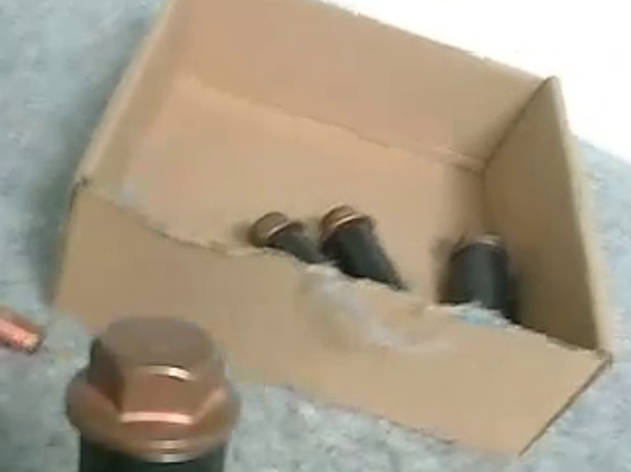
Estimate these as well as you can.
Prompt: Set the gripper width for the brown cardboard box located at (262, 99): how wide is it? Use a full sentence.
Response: The width of the brown cardboard box located at (262, 99) is 15.0cm.

